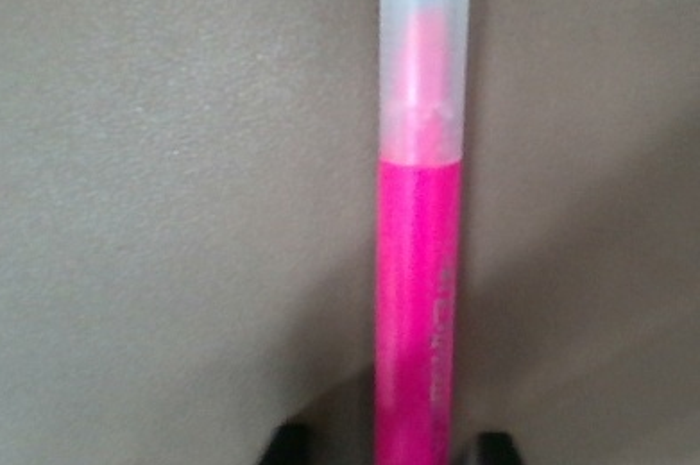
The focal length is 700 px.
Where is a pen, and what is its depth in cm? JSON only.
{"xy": [416, 322], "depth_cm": 13.1}
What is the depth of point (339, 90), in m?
0.13
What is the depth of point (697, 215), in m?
0.14
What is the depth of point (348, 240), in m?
0.14
